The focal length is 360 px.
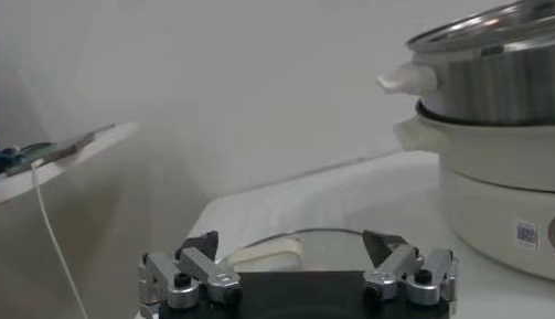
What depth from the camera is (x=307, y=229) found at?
52.4cm

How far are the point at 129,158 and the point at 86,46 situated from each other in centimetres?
23.9

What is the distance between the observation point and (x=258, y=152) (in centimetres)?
74.0

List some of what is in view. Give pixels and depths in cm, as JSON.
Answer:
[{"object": "steamer", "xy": [534, 62], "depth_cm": 24.4}, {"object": "small square code sticker", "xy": [525, 235], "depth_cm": 30.1}]

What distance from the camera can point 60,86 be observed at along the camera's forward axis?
2.418ft

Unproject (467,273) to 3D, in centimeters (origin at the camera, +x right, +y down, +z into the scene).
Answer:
(18.3, 10.9, 35.1)

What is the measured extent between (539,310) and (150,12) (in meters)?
0.710

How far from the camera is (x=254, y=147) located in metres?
0.737

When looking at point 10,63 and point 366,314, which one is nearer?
point 366,314

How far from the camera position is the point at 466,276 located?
34.6 centimetres

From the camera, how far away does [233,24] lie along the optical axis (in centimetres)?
66.5

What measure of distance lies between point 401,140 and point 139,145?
56.7 cm

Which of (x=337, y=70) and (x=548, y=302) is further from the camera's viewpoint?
(x=337, y=70)

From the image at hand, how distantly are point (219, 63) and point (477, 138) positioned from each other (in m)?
0.505

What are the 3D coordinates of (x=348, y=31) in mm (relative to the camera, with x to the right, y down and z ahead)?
(127, -230, 649)

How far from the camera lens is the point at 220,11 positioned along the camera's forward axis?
66.0 cm

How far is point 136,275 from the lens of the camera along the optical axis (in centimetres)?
86.8

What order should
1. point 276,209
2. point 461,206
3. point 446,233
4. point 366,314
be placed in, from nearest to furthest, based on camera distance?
1. point 366,314
2. point 461,206
3. point 446,233
4. point 276,209
